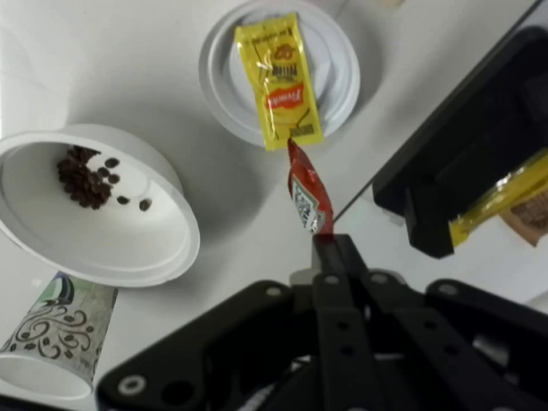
How far is it from pixel column 435, row 71 over to pixel column 154, row 19? Measure in millimetres. Use a full sentence. -> Between pixel column 435, row 71 and pixel column 154, row 19, the distance is 165mm.
What's the z-distance of pixel column 154, row 19 from the camera? Measure in millimetres. Use a full sentence. -> Along the camera's viewing axis, pixel column 154, row 19 is 240mm out.
Give me the range from the camera to pixel column 201, row 115. Measure in millimetres. Use a full sentence. -> Measured from the camera, pixel column 201, row 115 is 282mm away.
